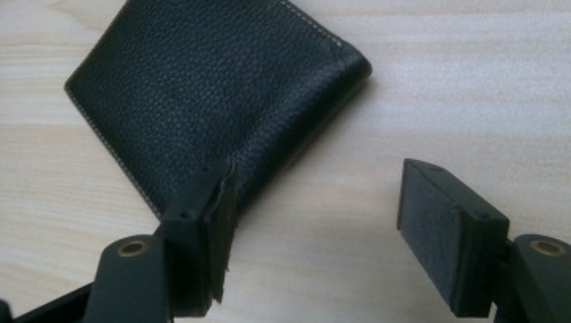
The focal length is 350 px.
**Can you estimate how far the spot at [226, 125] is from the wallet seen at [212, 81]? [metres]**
around 0.020 metres

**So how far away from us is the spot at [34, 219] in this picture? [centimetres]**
around 19.2 centimetres

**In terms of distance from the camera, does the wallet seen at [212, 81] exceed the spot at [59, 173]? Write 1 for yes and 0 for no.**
0

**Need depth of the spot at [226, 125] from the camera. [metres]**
around 0.135 metres

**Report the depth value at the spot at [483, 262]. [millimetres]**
around 69 millimetres

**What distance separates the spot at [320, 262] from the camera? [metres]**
around 0.131 metres

